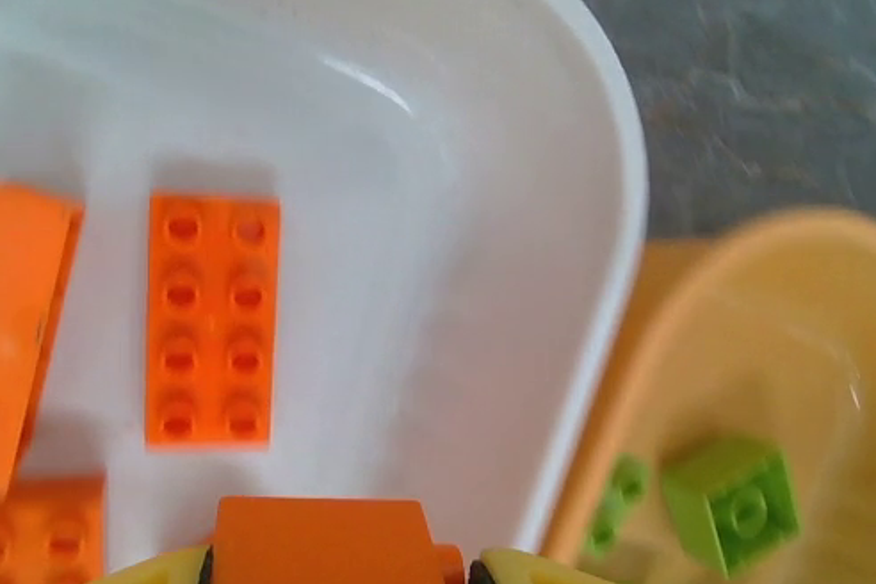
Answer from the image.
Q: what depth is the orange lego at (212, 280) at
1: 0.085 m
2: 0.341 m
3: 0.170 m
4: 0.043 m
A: 3
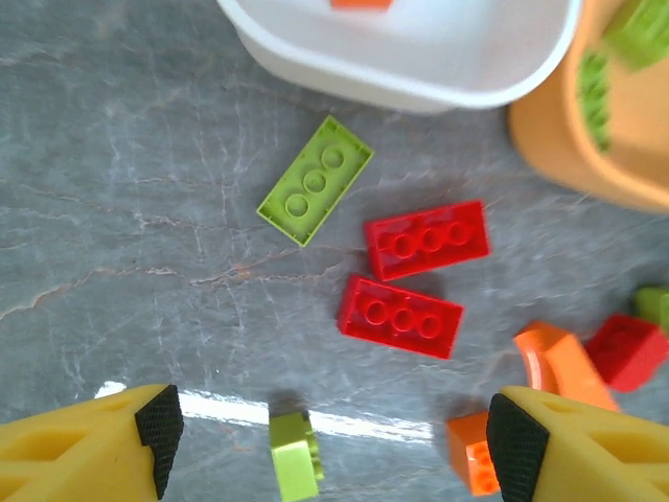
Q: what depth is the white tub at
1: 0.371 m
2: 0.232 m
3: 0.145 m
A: 2
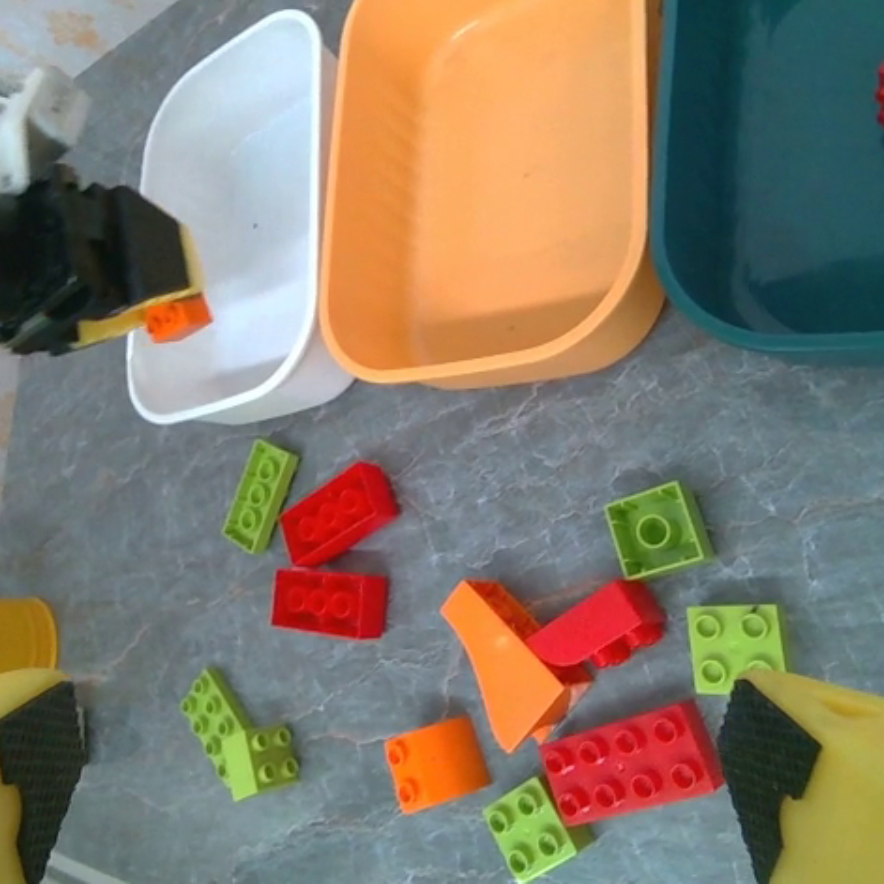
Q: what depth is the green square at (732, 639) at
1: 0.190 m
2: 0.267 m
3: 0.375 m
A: 2
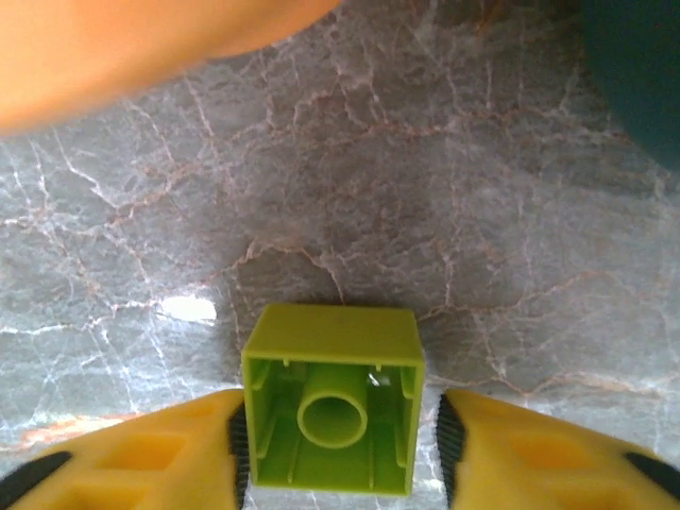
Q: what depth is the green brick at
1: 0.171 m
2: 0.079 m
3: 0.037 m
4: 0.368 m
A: 2
